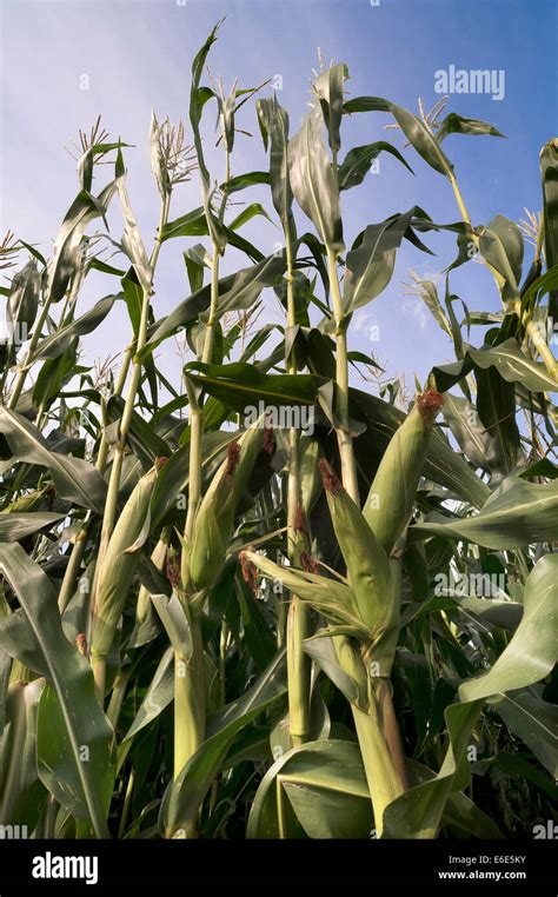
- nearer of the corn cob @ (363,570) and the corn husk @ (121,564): The corn cob.
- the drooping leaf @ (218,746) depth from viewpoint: 1041 millimeters.
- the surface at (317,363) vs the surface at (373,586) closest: The surface at (373,586).
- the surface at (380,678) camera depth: 1031 millimeters.
